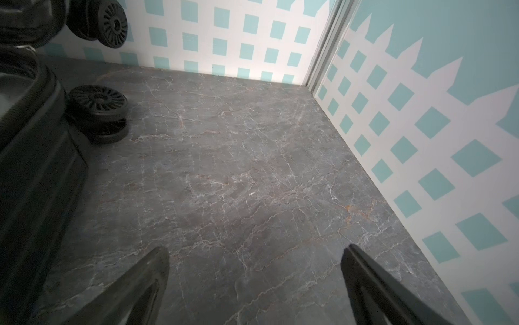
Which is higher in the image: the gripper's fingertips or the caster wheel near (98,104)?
the caster wheel near (98,104)
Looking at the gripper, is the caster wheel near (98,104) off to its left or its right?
left
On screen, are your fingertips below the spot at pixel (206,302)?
no
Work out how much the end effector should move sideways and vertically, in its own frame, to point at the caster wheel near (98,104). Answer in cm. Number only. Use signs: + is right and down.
(-17.7, -4.8)
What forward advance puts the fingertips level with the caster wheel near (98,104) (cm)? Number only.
14.2
